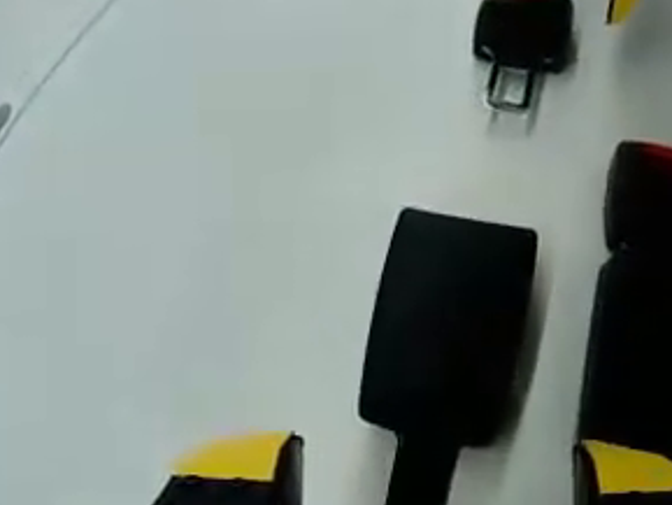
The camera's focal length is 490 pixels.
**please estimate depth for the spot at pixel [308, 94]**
Approx. 0.241 metres

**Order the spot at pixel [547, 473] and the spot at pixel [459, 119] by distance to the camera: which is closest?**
The spot at pixel [547, 473]

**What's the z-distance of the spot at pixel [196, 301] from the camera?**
Approx. 0.203 metres

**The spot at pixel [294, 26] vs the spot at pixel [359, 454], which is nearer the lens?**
The spot at pixel [359, 454]

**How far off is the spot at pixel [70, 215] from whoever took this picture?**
Approx. 0.244 metres

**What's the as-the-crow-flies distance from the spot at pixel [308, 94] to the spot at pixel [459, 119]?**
Approx. 0.079 metres

